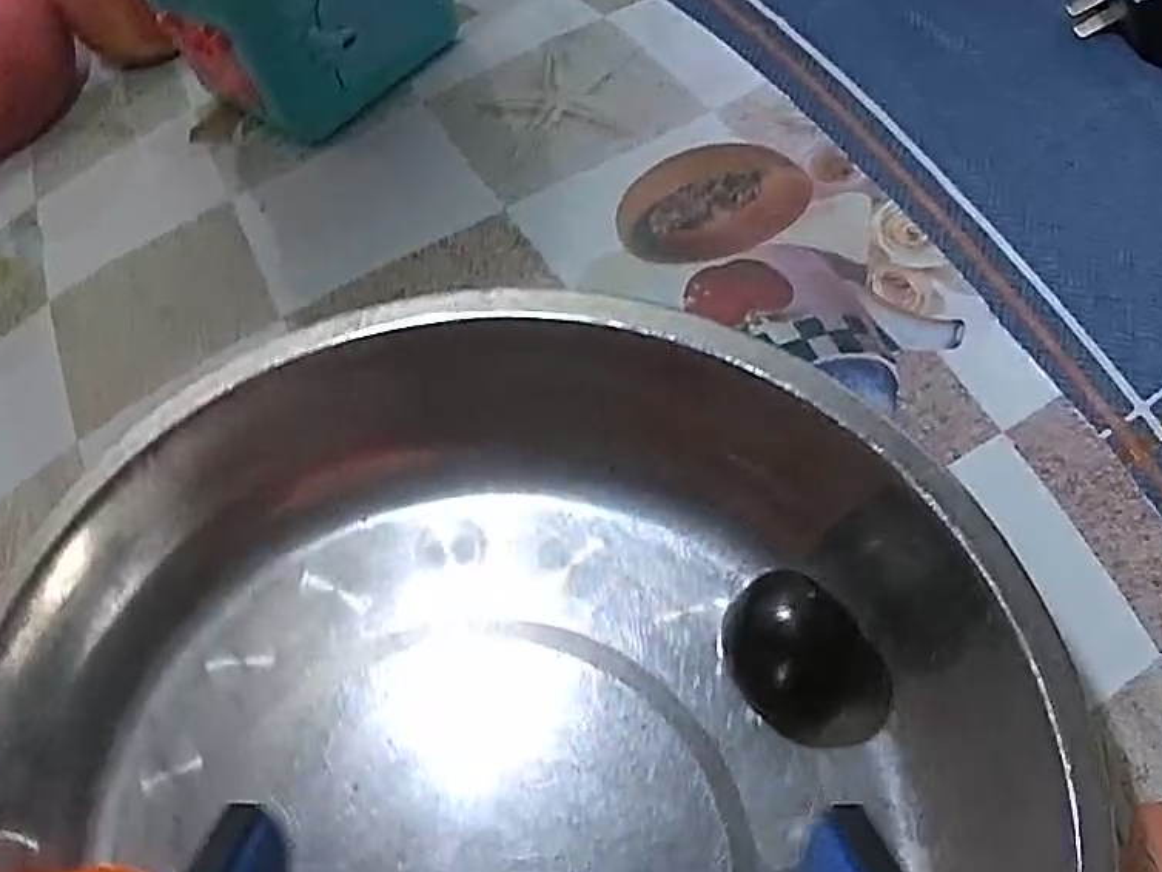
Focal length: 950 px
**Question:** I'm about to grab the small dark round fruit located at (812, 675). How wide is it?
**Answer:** ~2.5cm.

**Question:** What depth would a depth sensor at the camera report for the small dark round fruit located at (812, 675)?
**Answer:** ~16.7cm.

